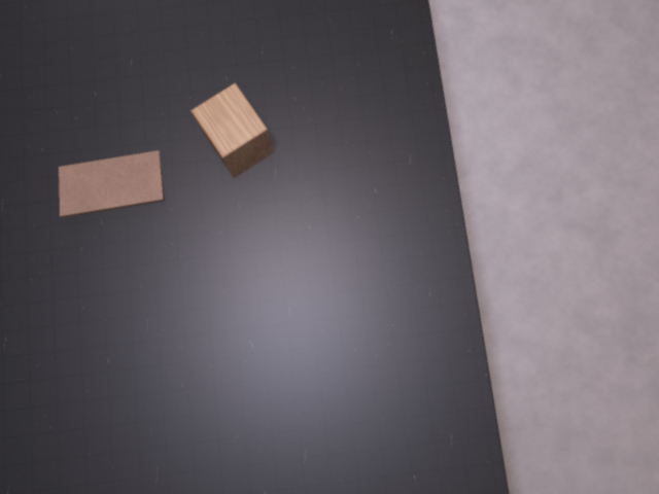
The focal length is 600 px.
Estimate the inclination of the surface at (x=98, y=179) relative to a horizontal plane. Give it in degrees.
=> 8 deg.
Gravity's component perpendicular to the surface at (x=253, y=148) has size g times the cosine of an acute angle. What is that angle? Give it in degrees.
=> 90 deg.
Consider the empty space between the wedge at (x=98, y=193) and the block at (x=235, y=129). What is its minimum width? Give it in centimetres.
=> 6.0 centimetres.
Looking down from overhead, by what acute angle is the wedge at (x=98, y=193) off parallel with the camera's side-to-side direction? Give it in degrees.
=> 10 deg.
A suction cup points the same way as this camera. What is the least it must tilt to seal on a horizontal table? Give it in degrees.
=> 10 deg.
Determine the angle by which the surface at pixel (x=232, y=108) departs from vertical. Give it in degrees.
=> 90 deg.
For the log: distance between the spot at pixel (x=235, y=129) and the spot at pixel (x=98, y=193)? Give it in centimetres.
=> 19.7 centimetres.
